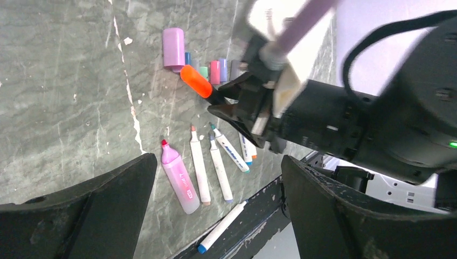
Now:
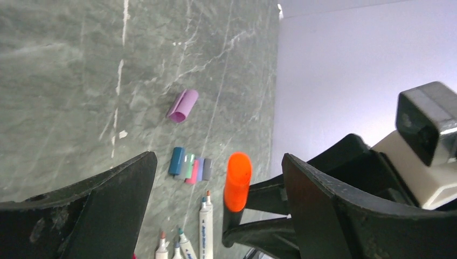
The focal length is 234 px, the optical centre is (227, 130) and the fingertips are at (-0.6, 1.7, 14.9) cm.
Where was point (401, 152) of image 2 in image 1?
out of view
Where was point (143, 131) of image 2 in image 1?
[149, 36]
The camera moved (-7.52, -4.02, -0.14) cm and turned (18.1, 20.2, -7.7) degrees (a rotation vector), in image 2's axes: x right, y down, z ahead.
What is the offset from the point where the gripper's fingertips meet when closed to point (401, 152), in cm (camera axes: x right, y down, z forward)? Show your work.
Match in image 1: out of view, so can't triangulate
Estimated depth ≈ 16.7 cm
Right of the camera ≈ 12.6 cm
Down from the camera ≈ 1.6 cm
From the fingertips = (right, down, depth) - fingertips = (12.6, 1.6, 16.7) - (-0.6, 1.7, 14.9) = (13.2, -0.1, 1.8) cm
Is that point where the fingertips would close? no
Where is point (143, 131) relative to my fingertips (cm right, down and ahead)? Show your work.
Match in image 1: (149, 36)
Lens distortion: small
With the camera's turn undone = (149, 36) rotated by (-18.1, -20.2, 7.7) degrees = (64, 89)
Parallax in x = 64 - 143 = -79 px
Pixels from centre = 64 - 227 = -163 px
Depth = (focal length * move right - pixels from centre * move ahead) / parallax = (234 * (-7.52) - (-163) * (-0.14)) / (-79) = (-1759.68 - 22.82) / (-79) = -1782.5 / (-79) = 22.6 cm
Right of the camera ≈ -8.2 cm
Down from the camera ≈ 0.0 cm
From the fingertips = (right, down, depth) - fingertips = (-8.2, 0.0, 22.6) - (-0.6, 1.7, 14.9) = (-7.6, -1.7, 7.7) cm
Is that point where the fingertips would close? no
